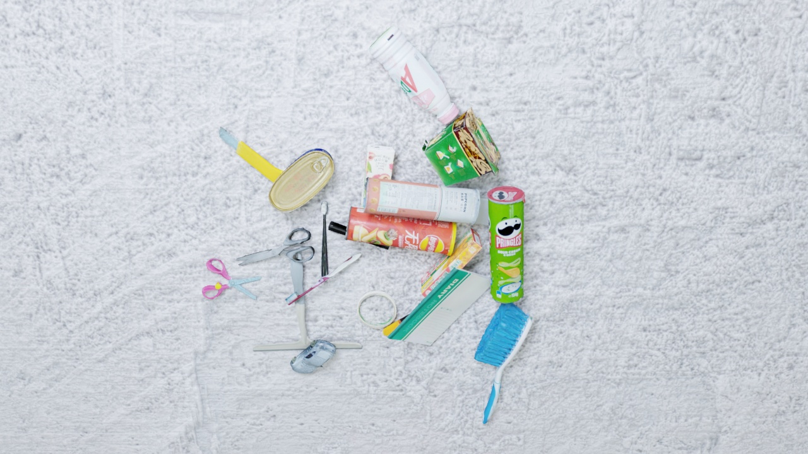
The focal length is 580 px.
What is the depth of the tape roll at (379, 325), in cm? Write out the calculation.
Edge pixels: (356, 309), (397, 309)
Actual size across the view ≈ 8.7 cm
Apparent size = 397 - 356 = 41 px
Depth = focal length · actual size / apparent size = 580 · 8.7 / 41 = 123.1 cm
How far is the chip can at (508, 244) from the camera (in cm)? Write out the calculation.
Edge pixels: (505, 185), (505, 303)
Actual size across the view ≈ 23.2 cm
Apparent size = 303 - 185 = 118 px
Depth = focal length · actual size / apparent size = 580 · 23.2 / 118 = 114.0 cm
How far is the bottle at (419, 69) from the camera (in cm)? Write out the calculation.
Edge pixels: (379, 36), (453, 120)
Actual size across the view ≈ 20.4 cm
Apparent size = √((453 - 379)² + (120 - 36)²) = 112 px
Depth = focal length · actual size / apparent size = 580 · 20.4 / 112 = 105.6 cm
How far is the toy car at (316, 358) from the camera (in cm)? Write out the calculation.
Edge pixels: (296, 371), (330, 342)
Actual size across the view ≈ 10.0 cm
Apparent size = √((330 - 296)² + (371 - 342)²) = 45 px
Depth = focal length · actual size / apparent size = 580 · 10.0 / 45 = 128.9 cm
